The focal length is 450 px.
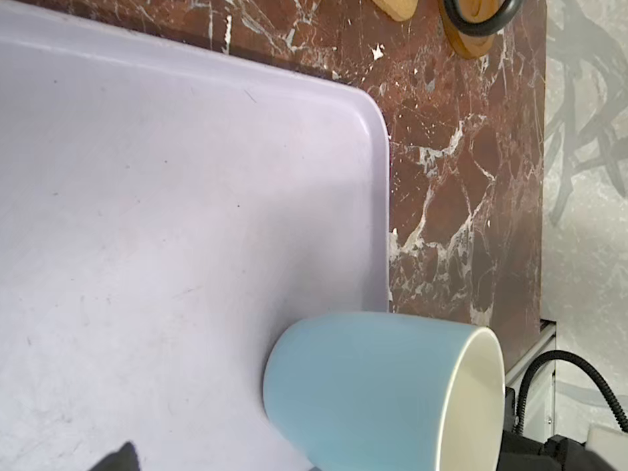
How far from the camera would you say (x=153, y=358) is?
0.198 metres

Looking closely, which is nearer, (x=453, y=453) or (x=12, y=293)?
(x=12, y=293)

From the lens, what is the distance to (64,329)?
0.172 meters

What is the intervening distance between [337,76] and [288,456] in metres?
0.212

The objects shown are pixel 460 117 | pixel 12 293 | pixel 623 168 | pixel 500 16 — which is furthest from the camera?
pixel 623 168

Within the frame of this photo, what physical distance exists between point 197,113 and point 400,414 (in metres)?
0.148

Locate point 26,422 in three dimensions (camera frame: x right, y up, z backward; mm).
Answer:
(-98, -60, -166)

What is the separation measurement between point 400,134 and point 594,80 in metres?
0.465

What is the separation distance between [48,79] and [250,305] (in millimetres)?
126

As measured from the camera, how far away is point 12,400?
0.163 m

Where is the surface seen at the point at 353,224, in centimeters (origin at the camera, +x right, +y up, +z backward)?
(2.7, 0.7, -29.2)

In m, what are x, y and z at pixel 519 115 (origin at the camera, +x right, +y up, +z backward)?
(0.251, 0.136, -0.522)

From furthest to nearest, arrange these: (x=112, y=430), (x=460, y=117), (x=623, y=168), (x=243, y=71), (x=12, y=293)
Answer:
(x=623, y=168)
(x=460, y=117)
(x=243, y=71)
(x=112, y=430)
(x=12, y=293)

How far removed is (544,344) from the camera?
653 mm

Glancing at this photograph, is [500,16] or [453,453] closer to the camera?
[453,453]

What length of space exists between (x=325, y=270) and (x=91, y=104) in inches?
5.92

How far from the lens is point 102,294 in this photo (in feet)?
0.594

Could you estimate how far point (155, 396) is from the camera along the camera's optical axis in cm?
20.0

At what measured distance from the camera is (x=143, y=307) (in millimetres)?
194

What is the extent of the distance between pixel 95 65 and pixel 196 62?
0.040 m

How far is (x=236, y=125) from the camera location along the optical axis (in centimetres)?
22.0

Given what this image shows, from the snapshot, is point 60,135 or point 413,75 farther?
point 413,75

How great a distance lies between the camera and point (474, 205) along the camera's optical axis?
0.439 metres
